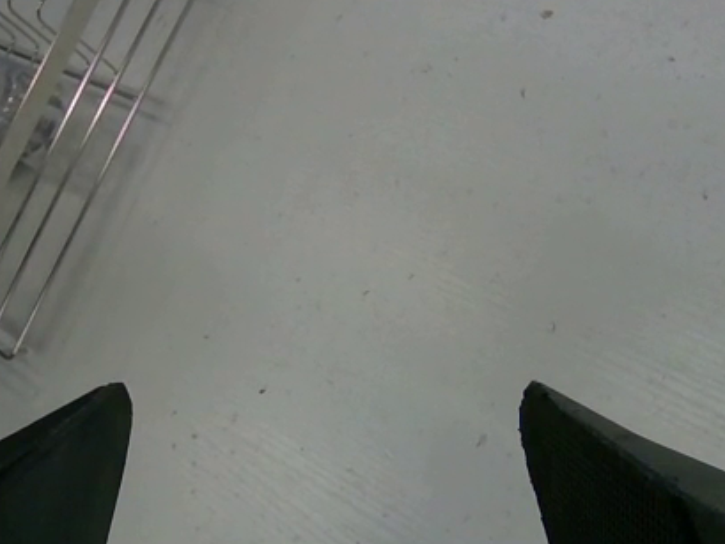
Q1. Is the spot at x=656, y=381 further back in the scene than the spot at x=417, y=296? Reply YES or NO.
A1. NO

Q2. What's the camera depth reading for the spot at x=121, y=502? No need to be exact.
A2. approx. 414 mm

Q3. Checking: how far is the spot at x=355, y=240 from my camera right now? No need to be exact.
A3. approx. 399 mm

